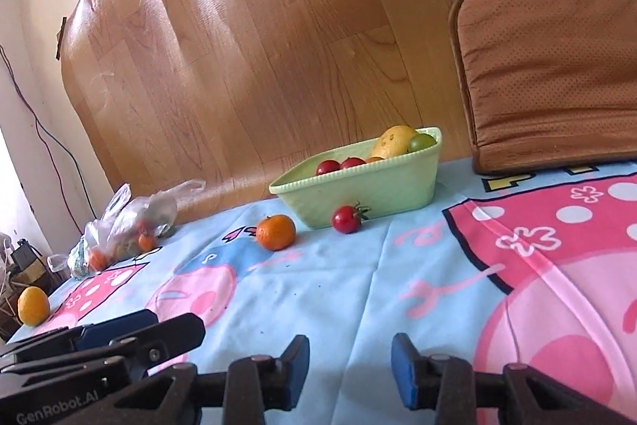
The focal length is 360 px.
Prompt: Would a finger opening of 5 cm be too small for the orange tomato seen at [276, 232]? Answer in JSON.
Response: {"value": false}

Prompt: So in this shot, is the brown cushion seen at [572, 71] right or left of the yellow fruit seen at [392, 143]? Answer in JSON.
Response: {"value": "right"}

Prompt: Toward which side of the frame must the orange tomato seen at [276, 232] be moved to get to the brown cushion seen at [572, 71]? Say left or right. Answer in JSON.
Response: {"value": "right"}

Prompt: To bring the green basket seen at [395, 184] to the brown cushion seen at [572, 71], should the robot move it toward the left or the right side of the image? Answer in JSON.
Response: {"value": "right"}

